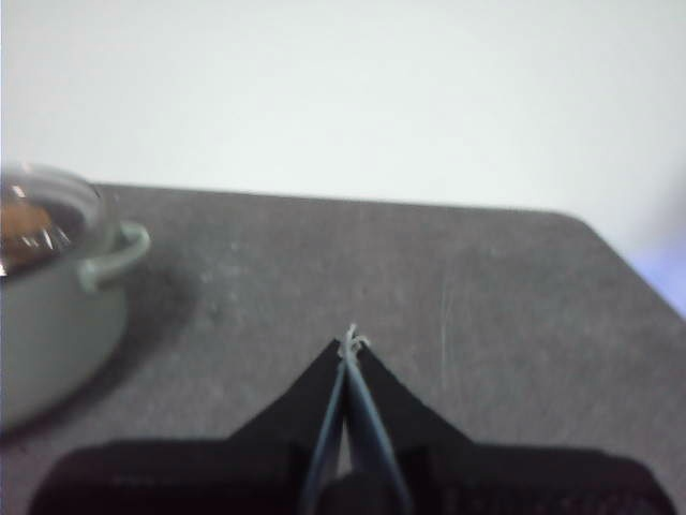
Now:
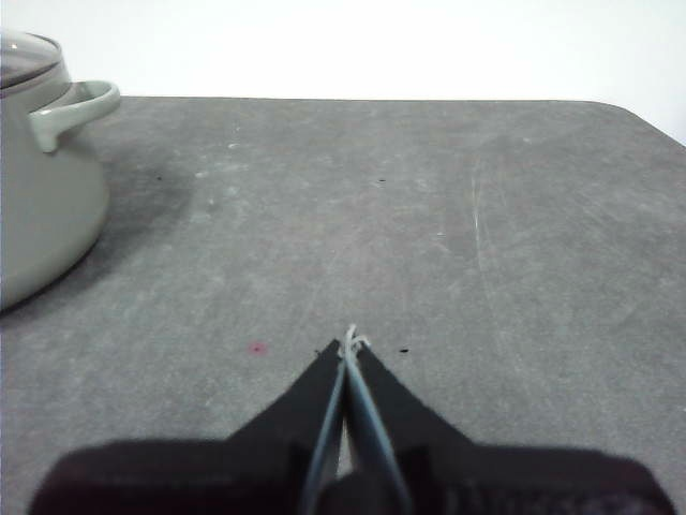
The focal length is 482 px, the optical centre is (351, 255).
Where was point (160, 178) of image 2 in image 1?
[169, 281]
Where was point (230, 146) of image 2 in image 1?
[233, 247]
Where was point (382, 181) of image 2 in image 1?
[364, 291]
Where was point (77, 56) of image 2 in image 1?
[98, 150]
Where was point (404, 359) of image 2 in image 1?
hidden
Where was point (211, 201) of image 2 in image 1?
[214, 307]
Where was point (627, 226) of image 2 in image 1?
[571, 350]
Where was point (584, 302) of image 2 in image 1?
[527, 427]
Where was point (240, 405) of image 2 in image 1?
out of view
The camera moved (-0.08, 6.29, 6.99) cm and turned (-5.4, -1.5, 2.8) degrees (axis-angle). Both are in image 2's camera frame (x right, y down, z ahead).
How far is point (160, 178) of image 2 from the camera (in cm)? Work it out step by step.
In image 1: (169, 281)
Lens distortion: small
Corrected for the turn = (169, 281) rotated by (5.4, 1.5, -2.8) degrees = (184, 244)
Disparity in y = 244 − 178 = 66 px
Pixels from centre = 244 − 255 = -11 px
Depth = (focal length × move down − pixels from centre × move ahead) ÷ disparity = (482 × 6.29 − (-11) × 6.99) ÷ 66 = (3031.78 − (-76.89)) ÷ 66 = 3108.67 ÷ 66 = 47.1 cm
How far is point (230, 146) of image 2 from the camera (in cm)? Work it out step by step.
In image 1: (233, 247)
Lens distortion: small
Corrected for the turn = (233, 247) rotated by (5.4, 1.5, -2.8) degrees = (244, 207)
Disparity in y = 207 − 146 = 61 px
Pixels from centre = 207 − 255 = -48 px
Depth = (focal length × move down − pixels from centre × move ahead) ÷ disparity = (482 × 6.29 − (-48) × 6.99) ÷ 61 = (3031.78 − (-335.52)) ÷ 61 = 3367.3 ÷ 61 = 55.2 cm
